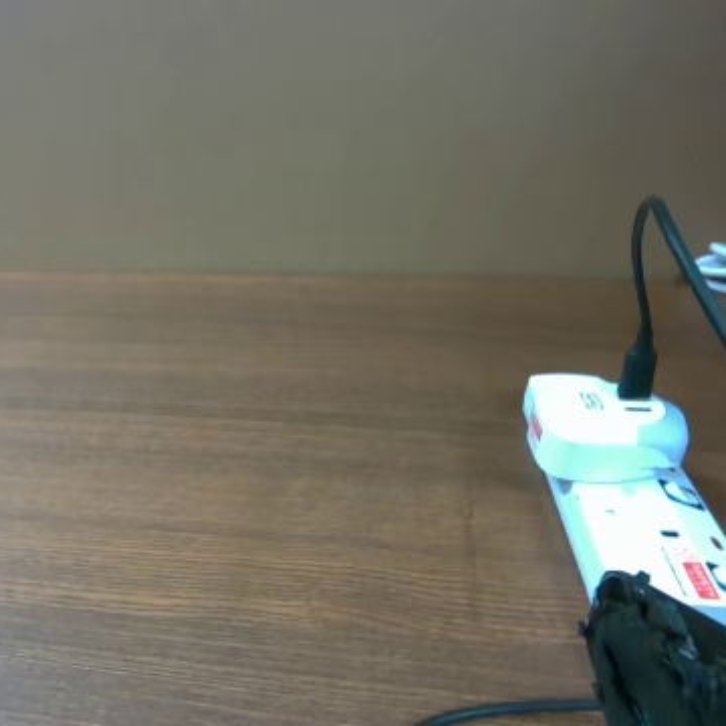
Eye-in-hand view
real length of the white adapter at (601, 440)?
7.4 cm
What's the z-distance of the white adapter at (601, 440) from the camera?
31.5 cm
